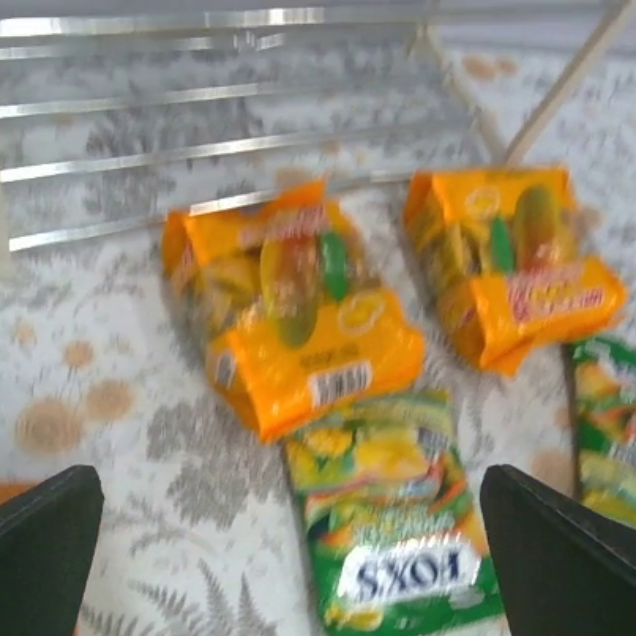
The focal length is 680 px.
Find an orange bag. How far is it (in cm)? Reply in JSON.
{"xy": [308, 338], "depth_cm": 43.1}
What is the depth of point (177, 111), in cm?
56.5
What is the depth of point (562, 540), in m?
0.10
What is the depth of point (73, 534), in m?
0.13
